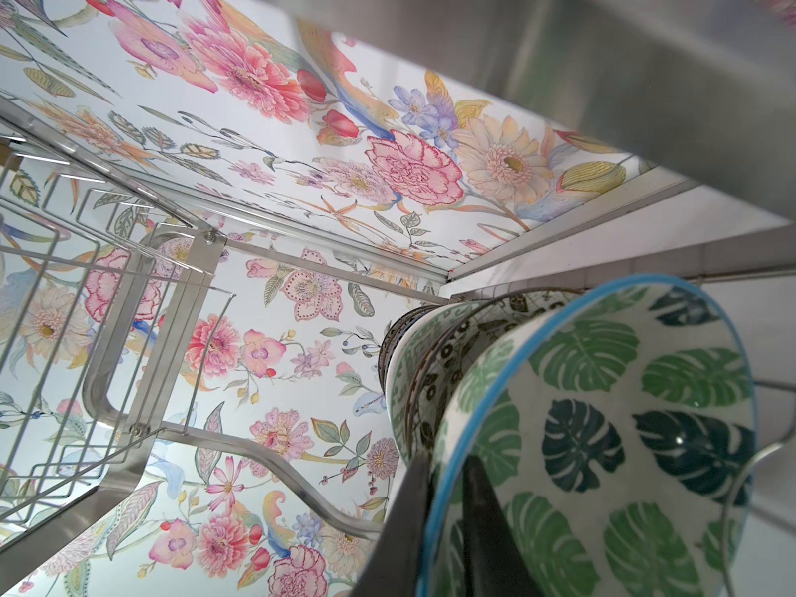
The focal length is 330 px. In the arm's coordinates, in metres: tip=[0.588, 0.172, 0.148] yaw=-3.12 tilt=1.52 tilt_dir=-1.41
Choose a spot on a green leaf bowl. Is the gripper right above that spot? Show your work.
Green leaf bowl: pixel (623, 413)
Spot straight below the gripper: (726, 540)
Gap right in the image ≈ 0.006 m (measured in the arm's xy plane; from this camera angle, the point appears left of the landing spot)
Gap up in the image ≈ 0.036 m
Image right, in the arm's axes = (cos(yaw), sin(yaw)) = (cos(-3.12), sin(-3.12)) = (-1.000, -0.022)
Image up, in the arm's axes = (-sin(yaw), cos(yaw)) = (0.022, -1.000)
Move = gap right × image right + gap up × image up = 0.006 × (-1.000, -0.022) + 0.036 × (0.022, -1.000) = (-0.005, -0.036) m
New position = tip + move = (0.588, 0.172) + (-0.005, -0.036) = (0.583, 0.136) m
Distance to move = √((-0.005)² + (-0.036)²) = 0.036 m
Lined up (within 0.02 m)? 0.036 ≥ 0.02, so no
